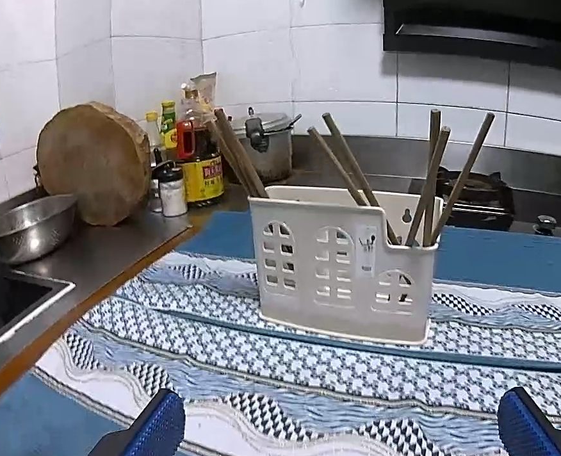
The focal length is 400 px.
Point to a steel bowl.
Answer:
(25, 227)

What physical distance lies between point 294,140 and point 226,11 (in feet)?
1.715

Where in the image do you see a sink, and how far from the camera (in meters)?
[25,323], 0.519 meters

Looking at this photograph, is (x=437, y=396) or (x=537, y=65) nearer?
(x=437, y=396)

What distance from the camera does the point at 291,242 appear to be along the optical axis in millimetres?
396

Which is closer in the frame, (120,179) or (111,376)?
(111,376)

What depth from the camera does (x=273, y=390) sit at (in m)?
0.342

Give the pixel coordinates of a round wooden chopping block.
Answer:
[93, 162]

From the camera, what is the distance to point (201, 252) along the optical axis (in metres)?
0.658

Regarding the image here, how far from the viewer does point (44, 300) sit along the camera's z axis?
1.907 ft

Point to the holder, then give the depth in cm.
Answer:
(342, 271), 38.1 cm

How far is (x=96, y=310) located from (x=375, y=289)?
36.9 centimetres

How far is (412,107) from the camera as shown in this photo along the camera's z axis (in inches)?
42.77

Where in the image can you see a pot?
(269, 146)

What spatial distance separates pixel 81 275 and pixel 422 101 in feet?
3.236

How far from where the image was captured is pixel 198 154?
947 millimetres

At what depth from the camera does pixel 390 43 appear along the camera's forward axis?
0.993 metres

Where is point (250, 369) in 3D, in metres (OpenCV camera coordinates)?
(-0.032, 0.139, 0.375)

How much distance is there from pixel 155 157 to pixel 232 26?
1.939 ft

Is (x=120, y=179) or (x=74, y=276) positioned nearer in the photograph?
(x=74, y=276)

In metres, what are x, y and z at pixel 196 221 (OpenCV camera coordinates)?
(-0.188, -0.016, 0.871)

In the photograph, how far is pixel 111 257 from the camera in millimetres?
729
